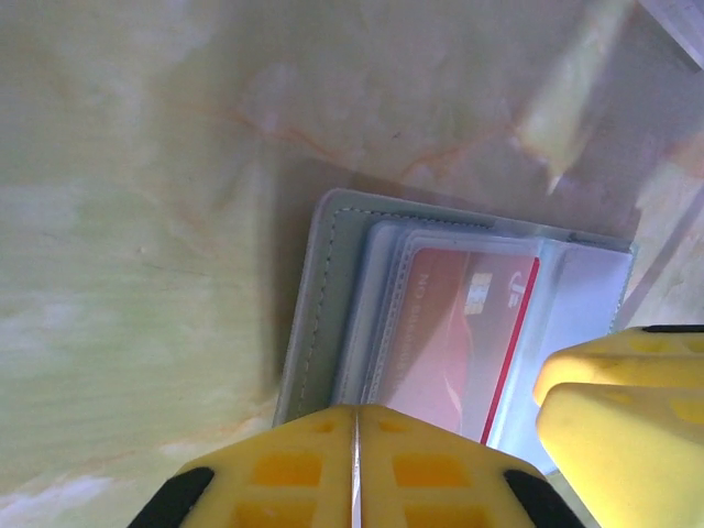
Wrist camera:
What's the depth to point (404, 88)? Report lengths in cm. Point (404, 88) sits about 9.1 cm away.
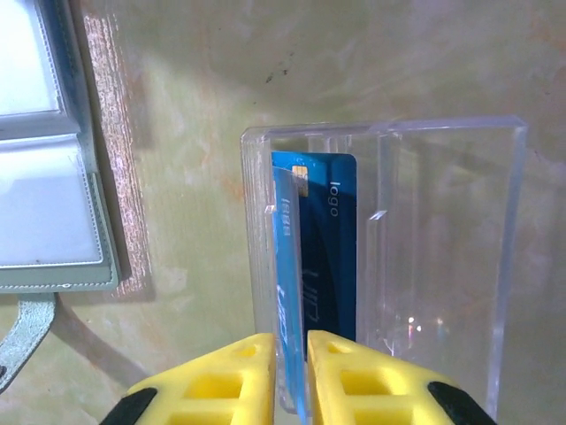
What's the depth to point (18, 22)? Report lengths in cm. Point (18, 22) sits about 13.7 cm away.
